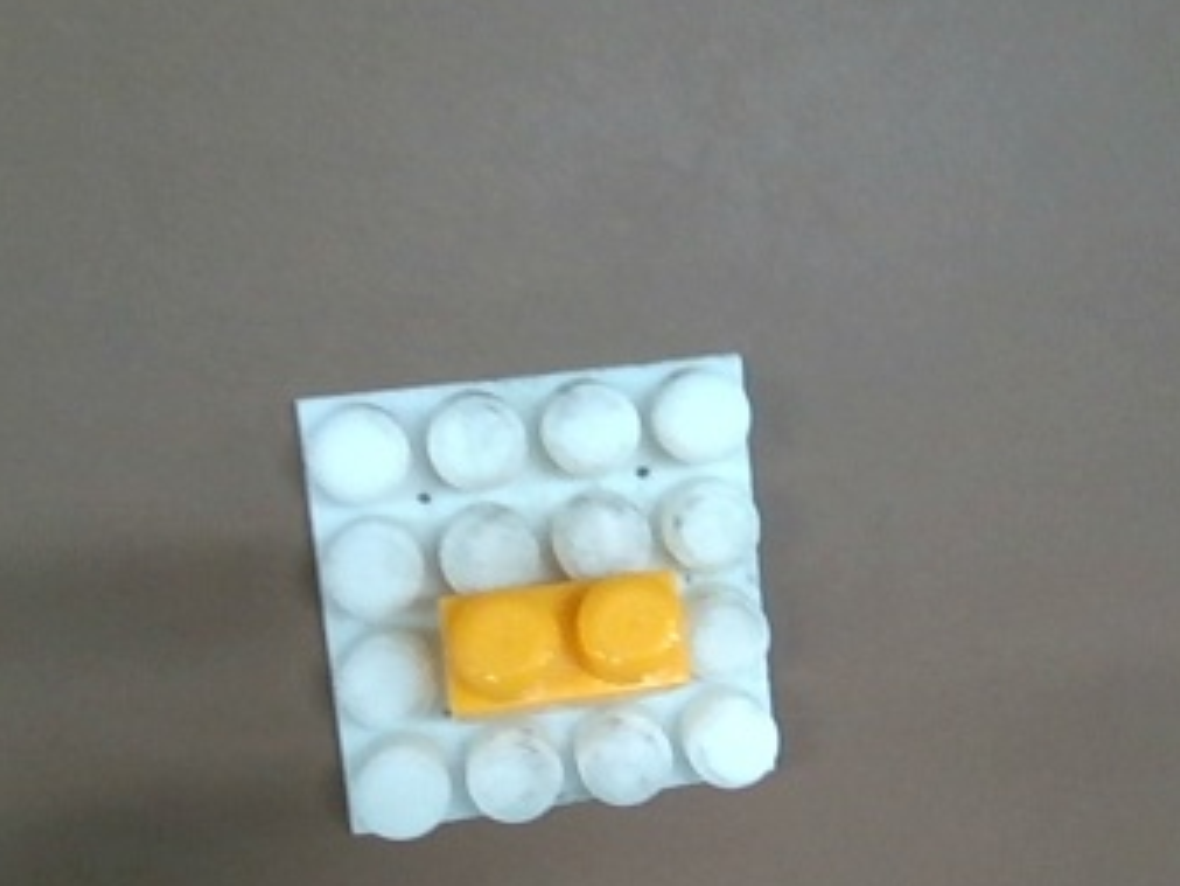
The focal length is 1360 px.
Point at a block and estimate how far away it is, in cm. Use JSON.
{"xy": [547, 495], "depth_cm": 38.8}
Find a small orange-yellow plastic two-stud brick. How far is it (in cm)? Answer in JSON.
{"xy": [554, 642], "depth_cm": 33.7}
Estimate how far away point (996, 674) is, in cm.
42.8
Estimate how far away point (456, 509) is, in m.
0.387
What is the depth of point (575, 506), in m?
0.380
